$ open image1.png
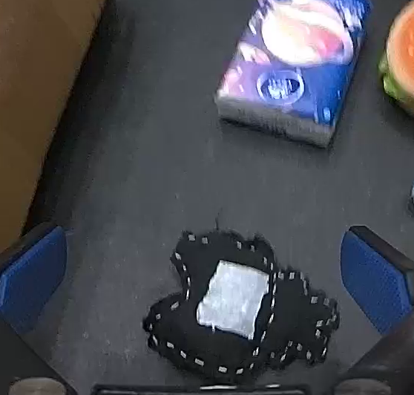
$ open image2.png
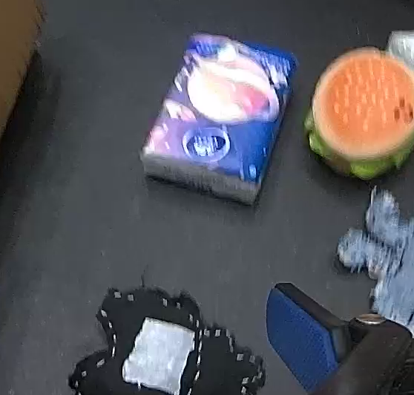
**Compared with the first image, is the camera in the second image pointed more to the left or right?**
right

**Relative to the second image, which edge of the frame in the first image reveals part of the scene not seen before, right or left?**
left

